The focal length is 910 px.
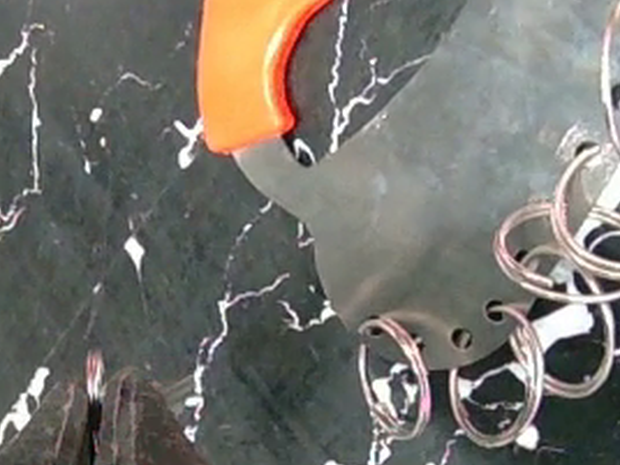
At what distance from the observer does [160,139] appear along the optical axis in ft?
0.67

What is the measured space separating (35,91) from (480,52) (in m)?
0.12

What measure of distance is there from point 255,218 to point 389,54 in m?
0.04

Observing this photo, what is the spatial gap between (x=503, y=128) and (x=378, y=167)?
2.4 centimetres

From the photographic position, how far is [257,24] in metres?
0.18

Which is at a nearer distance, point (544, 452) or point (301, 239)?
point (544, 452)

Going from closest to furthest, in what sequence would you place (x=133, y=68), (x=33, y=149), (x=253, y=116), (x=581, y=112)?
1. (x=581, y=112)
2. (x=253, y=116)
3. (x=133, y=68)
4. (x=33, y=149)

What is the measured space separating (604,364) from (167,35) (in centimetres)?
11.0

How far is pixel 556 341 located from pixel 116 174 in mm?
107

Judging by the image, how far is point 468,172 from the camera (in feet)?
0.54

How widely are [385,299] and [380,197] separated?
1.9 centimetres

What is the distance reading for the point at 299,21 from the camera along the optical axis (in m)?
0.18

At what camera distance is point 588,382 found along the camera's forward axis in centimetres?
15.9

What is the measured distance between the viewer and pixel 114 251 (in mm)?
219

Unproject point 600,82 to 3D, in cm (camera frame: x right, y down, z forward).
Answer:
(4.3, -2.3, 15.0)

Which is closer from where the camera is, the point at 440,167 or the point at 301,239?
the point at 440,167

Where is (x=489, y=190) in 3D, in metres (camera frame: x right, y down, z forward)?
(0.030, -0.007, 0.162)

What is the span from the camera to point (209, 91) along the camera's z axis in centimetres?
18.8

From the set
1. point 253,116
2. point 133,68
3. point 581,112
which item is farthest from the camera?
point 133,68

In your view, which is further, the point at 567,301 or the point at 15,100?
the point at 15,100

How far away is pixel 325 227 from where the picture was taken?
0.18 meters

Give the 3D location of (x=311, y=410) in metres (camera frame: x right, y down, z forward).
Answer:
(0.000, 0.037, 0.192)

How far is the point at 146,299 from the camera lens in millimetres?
215
